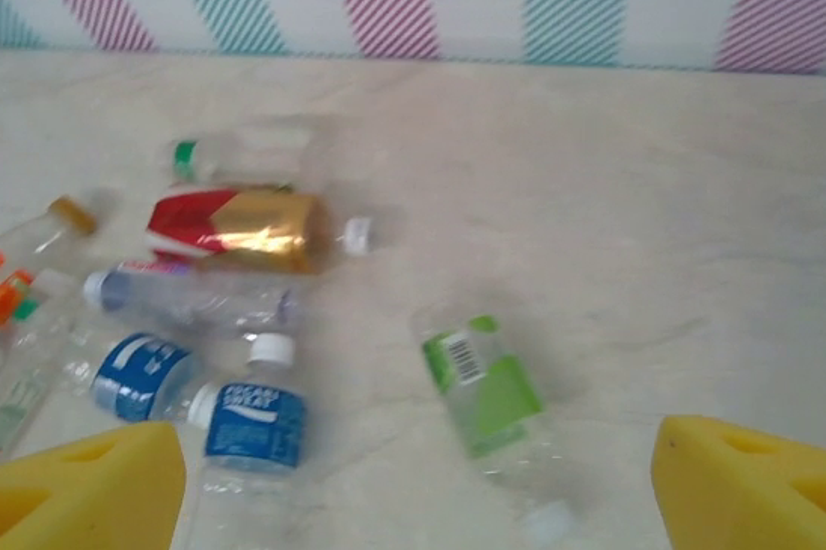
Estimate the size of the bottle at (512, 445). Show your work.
Actual span: about 17.6 cm
Endpoints: (447, 304), (556, 540)
Apparent span = sqrt((556 - 447)^2 + (540 - 304)^2) = 260 px
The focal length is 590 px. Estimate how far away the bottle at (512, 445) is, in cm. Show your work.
Distance from the camera = focal length * actual span / apparent span = 590 * 17.6 / 260 = 39.9 cm
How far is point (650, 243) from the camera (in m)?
0.46
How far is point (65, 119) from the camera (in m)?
0.66
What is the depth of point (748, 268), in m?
0.43
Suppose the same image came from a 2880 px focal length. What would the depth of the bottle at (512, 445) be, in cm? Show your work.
Distance from the camera = focal length * actual span / apparent span = 2880 * 17.6 / 260 = 195.0 cm
